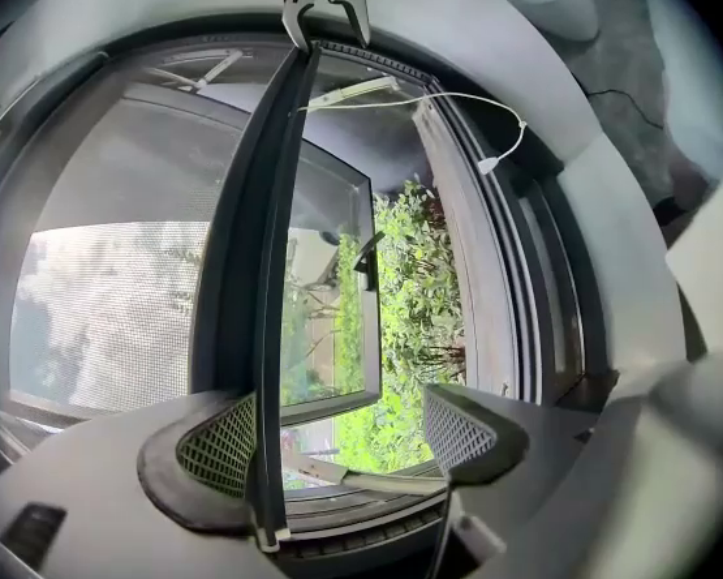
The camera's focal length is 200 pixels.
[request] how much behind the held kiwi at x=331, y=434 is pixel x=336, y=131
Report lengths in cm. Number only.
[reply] no held kiwi in view
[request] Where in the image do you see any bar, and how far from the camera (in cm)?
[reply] x=269, y=286, 10.9 centimetres
